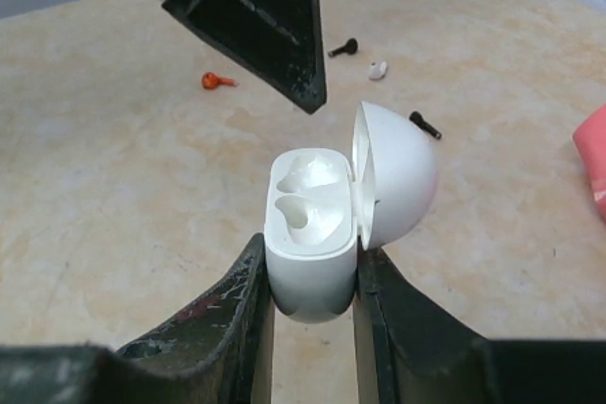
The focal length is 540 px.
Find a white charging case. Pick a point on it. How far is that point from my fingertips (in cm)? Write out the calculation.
Where the fingertips would meet: at (322, 247), depth ≈ 14.9 cm
White charging case: at (328, 203), depth ≈ 12.2 cm
Ahead = object depth − fingertip depth = 12.2 − 14.9 = -2.7 cm
Right of the fingertips ≈ 0.2 cm
Down from the fingertips ≈ -1.4 cm
Total distance = √(ahead² + right² + down²) = √((-2.7)² + 0.2² + (-1.4)²) = 3.0 cm
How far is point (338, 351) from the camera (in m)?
0.319
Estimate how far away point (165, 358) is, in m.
0.070
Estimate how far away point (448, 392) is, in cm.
4.5
